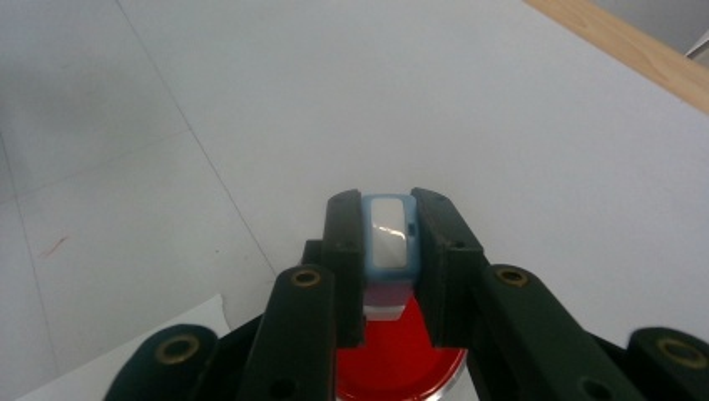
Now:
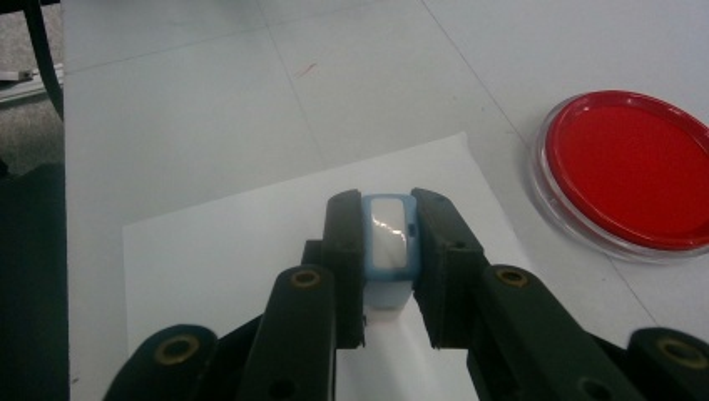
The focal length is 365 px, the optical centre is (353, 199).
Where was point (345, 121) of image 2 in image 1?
[91, 307]
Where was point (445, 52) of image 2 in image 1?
[213, 197]
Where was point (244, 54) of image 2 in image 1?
out of view
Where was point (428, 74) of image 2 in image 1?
[192, 228]
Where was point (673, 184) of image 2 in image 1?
[412, 324]
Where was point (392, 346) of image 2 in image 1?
out of view
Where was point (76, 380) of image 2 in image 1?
out of view
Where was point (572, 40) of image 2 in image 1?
[343, 160]
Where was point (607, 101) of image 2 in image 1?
hidden
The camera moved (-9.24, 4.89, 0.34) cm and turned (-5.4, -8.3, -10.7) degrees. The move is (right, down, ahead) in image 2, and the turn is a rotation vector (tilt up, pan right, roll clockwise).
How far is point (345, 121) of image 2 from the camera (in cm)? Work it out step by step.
In image 1: (91, 307)
Lens distortion: small
Corrected for the turn = (91, 307) rotated by (5.4, 8.3, 10.7) degrees = (157, 223)
Shift in x = 157 − 345 = -188 px
Pixels from centre = 157 − 353 = -196 px
Depth = (focal length × move right − pixels from centre × move ahead) / shift = (365 × (-9.24) − (-196) × 0.34) / (-188) = (-3372.6 − (-66.64)) / (-188) = -3305.96 / (-188) = 17.6 cm
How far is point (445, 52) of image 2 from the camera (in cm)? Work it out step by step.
In image 1: (213, 197)
Lens distortion: small
Corrected for the turn = (213, 197) rotated by (5.4, 8.3, 10.7) degrees = (276, 143)
Shift in x = 276 − 445 = -169 px
Pixels from centre = 276 − 353 = -77 px
Depth = (focal length × move right − pixels from centre × move ahead) / shift = (365 × (-9.24) − (-77) × 0.34) / (-169) = (-3372.6 − (-26.18)) / (-169) = -3346.42 / (-169) = 19.8 cm
